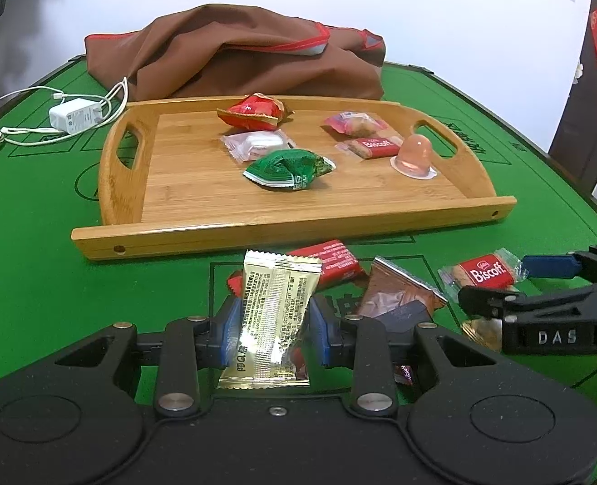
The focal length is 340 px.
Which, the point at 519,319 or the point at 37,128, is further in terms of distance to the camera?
the point at 37,128

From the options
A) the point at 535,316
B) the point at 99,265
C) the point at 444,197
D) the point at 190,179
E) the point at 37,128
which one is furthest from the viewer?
the point at 37,128

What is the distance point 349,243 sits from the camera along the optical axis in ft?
0.814

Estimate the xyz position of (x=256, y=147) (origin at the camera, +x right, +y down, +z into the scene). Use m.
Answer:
(-0.037, -0.083, 0.289)

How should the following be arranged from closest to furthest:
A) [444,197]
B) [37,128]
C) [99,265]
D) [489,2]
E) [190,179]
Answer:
[99,265]
[190,179]
[444,197]
[37,128]
[489,2]

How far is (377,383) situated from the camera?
70 mm

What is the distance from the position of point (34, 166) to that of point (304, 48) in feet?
1.159

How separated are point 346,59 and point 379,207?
0.278 m

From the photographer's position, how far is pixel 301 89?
41.2cm

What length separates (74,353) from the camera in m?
0.073

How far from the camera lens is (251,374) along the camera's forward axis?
14.0 centimetres

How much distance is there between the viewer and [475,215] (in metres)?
0.275

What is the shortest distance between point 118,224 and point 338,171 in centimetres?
19.6

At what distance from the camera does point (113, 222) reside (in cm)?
19.8

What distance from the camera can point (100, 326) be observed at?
0.168 m

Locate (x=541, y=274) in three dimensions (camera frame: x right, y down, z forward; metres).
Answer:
(0.204, 0.030, 0.230)

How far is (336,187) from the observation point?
11.29 inches

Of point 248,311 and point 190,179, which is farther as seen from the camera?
point 190,179

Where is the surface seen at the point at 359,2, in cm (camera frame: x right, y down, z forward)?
(17.3, -62.5, 71.9)

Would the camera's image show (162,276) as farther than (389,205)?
No

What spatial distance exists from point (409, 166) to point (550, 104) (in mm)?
1224

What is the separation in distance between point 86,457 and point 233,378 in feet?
0.331

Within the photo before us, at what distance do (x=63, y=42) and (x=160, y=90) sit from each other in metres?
0.632
